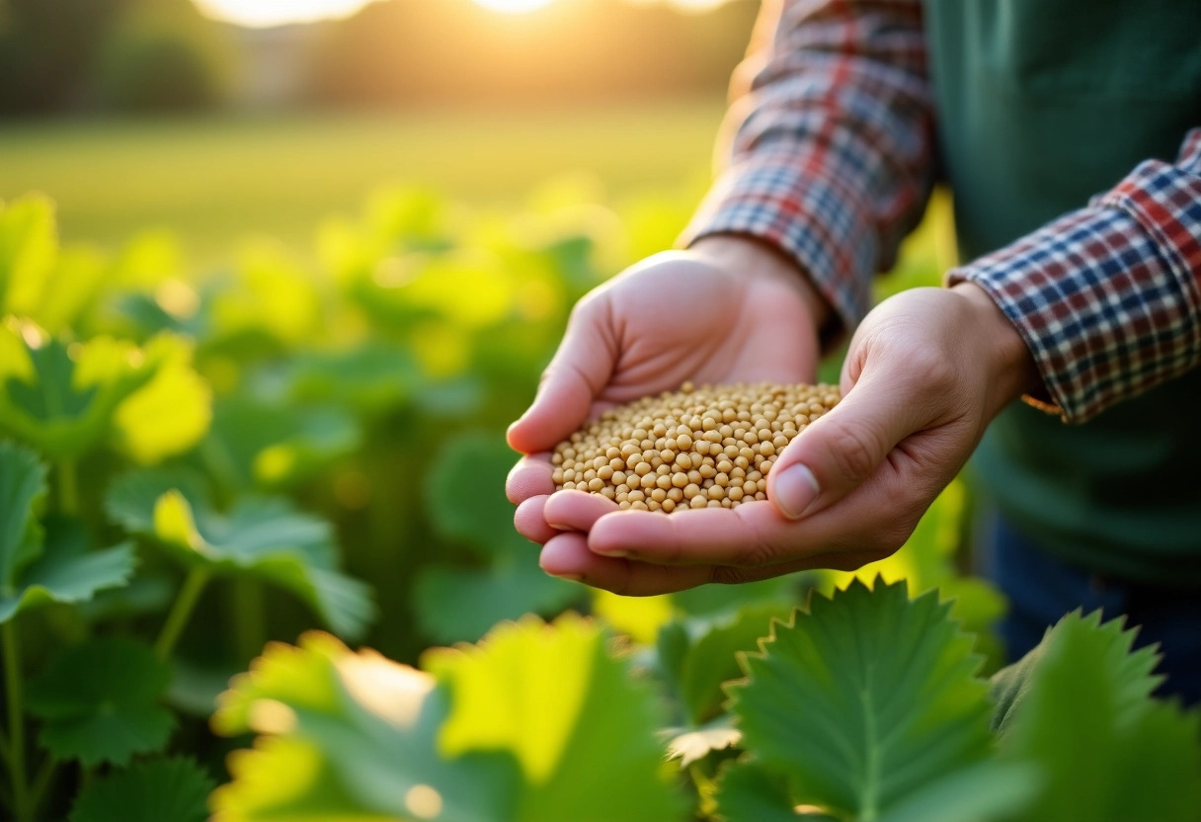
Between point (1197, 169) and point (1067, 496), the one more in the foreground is point (1197, 169).
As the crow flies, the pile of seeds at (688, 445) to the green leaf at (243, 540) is 190 millimetres.
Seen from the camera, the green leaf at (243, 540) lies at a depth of 583 millimetres.
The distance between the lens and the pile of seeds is 513 millimetres.
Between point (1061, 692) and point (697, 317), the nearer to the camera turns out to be point (1061, 692).
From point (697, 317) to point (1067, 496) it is 178 millimetres.
